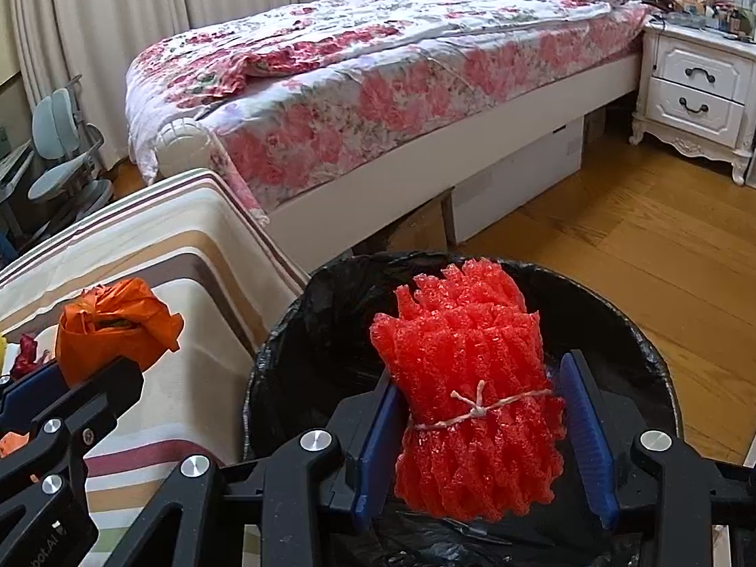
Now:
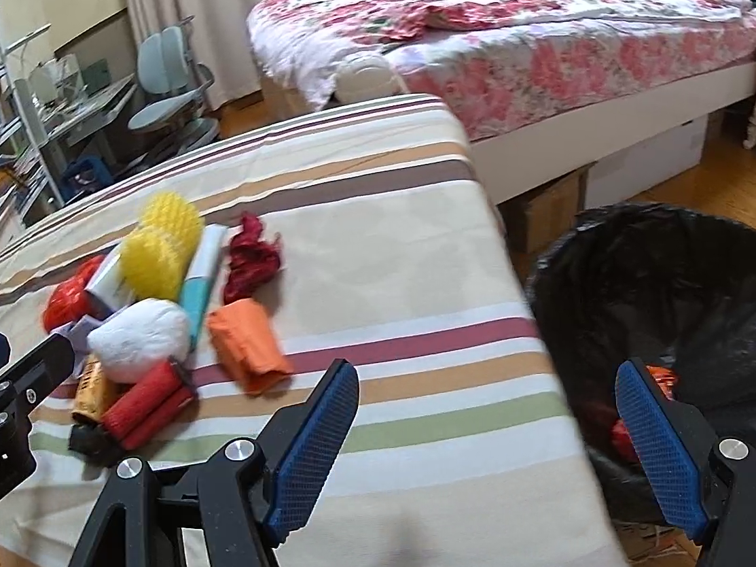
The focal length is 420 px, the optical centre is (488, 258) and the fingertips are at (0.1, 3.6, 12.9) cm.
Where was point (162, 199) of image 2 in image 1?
out of view
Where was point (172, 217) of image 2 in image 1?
out of view
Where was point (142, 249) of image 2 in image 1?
out of view
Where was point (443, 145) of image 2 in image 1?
[183, 235]
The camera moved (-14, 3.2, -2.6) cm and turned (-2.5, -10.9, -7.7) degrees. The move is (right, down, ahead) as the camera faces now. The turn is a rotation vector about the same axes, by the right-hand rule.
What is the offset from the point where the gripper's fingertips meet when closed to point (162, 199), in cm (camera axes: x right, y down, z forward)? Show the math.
In image 1: out of view, so can't triangulate
Depth ≈ 20.7 cm
Right of the camera ≈ -21.0 cm
Down from the camera ≈ -3.8 cm
Offset = (right, down, depth) − fingertips = (-21.0, -3.8, 20.7) − (0.1, 3.6, 12.9) = (-21.1, -7.4, 7.8) cm
Would the fingertips close on that exact spot? no
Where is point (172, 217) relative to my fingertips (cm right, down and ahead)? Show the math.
In image 1: out of view, so can't triangulate
Depth ≈ 20.6 cm
Right of the camera ≈ -19.8 cm
Down from the camera ≈ -2.6 cm
Offset = (right, down, depth) − fingertips = (-19.8, -2.6, 20.6) − (0.1, 3.6, 12.9) = (-19.9, -6.2, 7.7) cm
Would the fingertips close on that exact spot? no
